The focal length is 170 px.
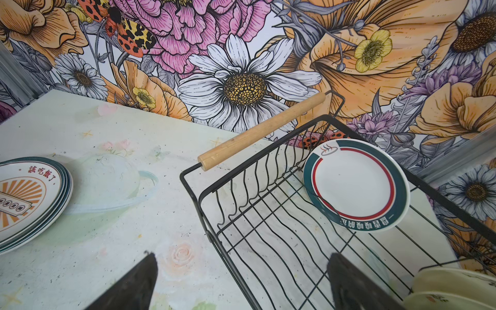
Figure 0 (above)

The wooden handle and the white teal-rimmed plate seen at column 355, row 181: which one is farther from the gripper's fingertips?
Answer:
The white teal-rimmed plate
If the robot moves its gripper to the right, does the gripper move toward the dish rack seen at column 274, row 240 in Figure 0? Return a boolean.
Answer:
True
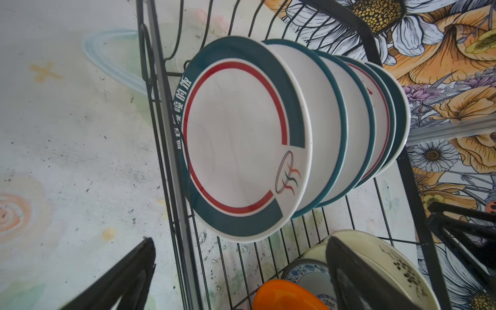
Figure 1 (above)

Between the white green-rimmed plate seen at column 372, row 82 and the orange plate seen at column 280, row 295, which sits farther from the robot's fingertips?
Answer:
The white green-rimmed plate
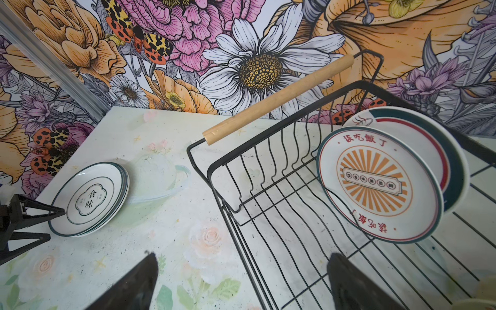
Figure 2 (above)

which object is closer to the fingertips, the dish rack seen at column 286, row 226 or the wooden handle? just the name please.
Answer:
The wooden handle
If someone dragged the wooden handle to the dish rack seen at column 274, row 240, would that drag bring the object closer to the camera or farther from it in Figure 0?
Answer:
Farther
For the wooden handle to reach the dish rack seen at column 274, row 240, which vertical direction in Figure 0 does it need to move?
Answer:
Down
